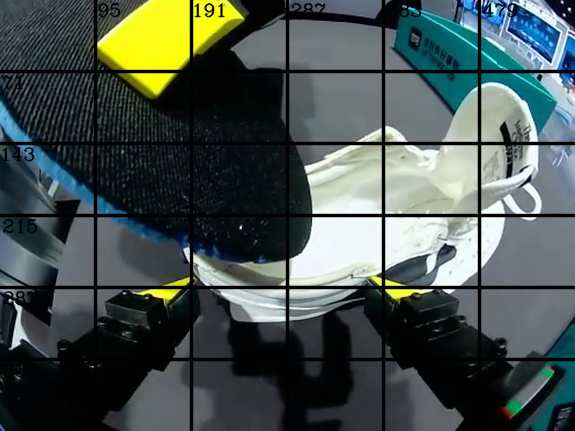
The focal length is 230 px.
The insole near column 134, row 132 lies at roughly four centimetres from the camera.
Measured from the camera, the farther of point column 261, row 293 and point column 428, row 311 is point column 261, row 293.
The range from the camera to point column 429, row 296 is eight centimetres.
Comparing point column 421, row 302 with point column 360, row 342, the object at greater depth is point column 360, row 342.
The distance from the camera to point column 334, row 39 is forty-nine centimetres.
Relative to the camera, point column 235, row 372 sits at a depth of fifteen centimetres.
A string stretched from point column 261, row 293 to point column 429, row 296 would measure seven centimetres.
